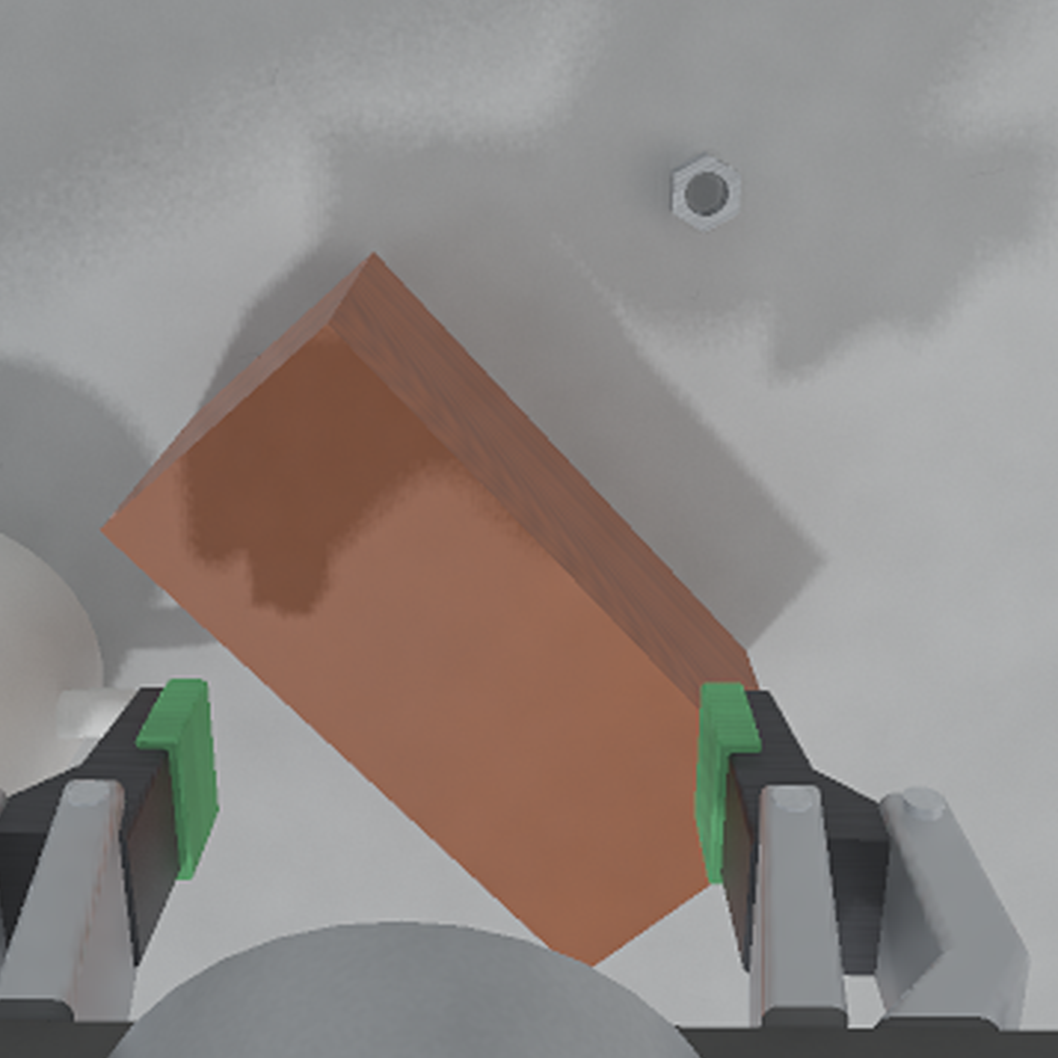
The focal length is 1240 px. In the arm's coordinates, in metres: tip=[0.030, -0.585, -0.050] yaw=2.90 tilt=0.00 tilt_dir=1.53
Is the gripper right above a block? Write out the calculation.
Block: at (448, 611)
Spot straight below the gripper: (466, 630)
Error right in the picture ≈ -0.003 m
Error up in the picture ≈ 0.003 m
Picture right, in the arm's axes = (cos(yaw), sin(yaw)) = (cos(2.90), sin(2.90)) = (-0.971, 0.239)
Picture up, in the arm's axes = (-sin(yaw), cos(yaw)) = (-0.239, -0.971)
Move = error right · picture right + error up · picture up = -0.003 · (-0.971, 0.239) + 0.003 · (-0.239, -0.971) = (0.002, -0.004) m
Target = tip + move = (0.030, -0.585) + (0.002, -0.004) = (0.032, -0.589) m
Distance to move = √(0.002² + (-0.004)²) = 0.004 m
Lined up (within 0.02 m)? 0.004 < 0.02, so yes
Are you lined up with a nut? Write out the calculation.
Nut: at (721, 205)
Spot straight below the gripper: (466, 630)
Error right in the picture ≈ 0.047 m
Error up in the picture ≈ 0.063 m
Picture right, in the arm's axes = (cos(yaw), sin(yaw)) = (cos(2.90), sin(2.90)) = (-0.971, 0.239)
Picture up, in the arm's axes = (-sin(yaw), cos(yaw)) = (-0.239, -0.971)
Move = error right · picture right + error up · picture up = 0.047 · (-0.971, 0.239) + 0.063 · (-0.239, -0.971) = (-0.061, -0.050) m
Target = tip + move = (0.030, -0.585) + (-0.061, -0.050) = (-0.031, -0.635) m
Distance to move = √((-0.061)² + (-0.050)²) = 0.079 m
Lined up (within 0.02 m)? 0.079 ≥ 0.02, so no
